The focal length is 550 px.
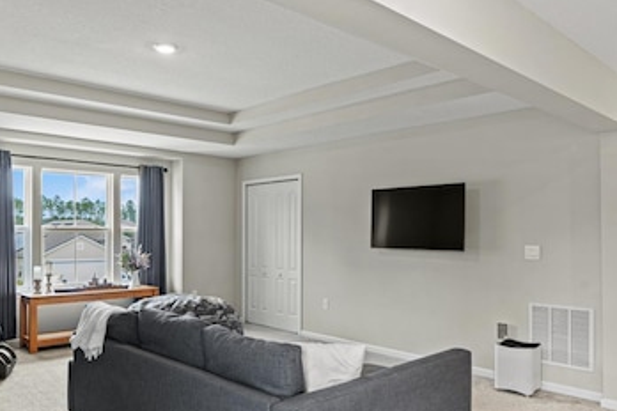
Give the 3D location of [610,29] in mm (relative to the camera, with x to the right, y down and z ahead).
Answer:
(1642, -953, 3131)

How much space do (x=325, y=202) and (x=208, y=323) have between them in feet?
12.3

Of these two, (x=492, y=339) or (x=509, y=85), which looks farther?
(x=492, y=339)

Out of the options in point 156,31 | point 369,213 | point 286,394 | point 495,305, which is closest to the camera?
point 286,394

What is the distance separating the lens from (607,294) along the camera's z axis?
13.7 ft

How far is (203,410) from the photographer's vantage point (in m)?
2.47

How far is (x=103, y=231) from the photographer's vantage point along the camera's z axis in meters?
6.74

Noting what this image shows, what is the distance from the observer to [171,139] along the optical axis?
597cm

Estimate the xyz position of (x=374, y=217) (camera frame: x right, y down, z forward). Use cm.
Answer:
(68, 13, 577)

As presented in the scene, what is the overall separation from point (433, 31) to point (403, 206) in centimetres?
338

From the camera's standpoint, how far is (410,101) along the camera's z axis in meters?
4.74

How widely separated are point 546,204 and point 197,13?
10.5 feet

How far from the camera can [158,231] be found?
699 centimetres

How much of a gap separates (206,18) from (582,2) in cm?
200

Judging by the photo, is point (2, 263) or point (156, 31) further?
point (2, 263)

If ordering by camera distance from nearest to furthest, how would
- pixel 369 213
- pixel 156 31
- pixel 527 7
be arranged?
pixel 527 7, pixel 156 31, pixel 369 213

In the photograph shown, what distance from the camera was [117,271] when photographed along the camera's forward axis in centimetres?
682

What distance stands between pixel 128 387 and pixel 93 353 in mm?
413

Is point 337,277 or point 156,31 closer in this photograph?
point 156,31

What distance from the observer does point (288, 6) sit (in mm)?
2055

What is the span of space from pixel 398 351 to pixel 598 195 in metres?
2.42

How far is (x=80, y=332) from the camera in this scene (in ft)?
11.3

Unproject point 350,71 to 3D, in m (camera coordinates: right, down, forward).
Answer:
(0.32, -1.05, 4.44)
